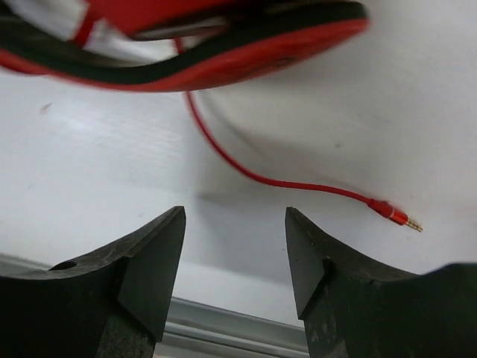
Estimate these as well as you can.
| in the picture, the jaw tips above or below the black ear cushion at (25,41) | below |
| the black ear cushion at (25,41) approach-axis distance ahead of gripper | 0.9 centimetres |
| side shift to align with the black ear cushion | left: 6.3 centimetres |
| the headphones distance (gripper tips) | 9.6 centimetres |
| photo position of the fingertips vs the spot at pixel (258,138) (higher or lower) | lower |
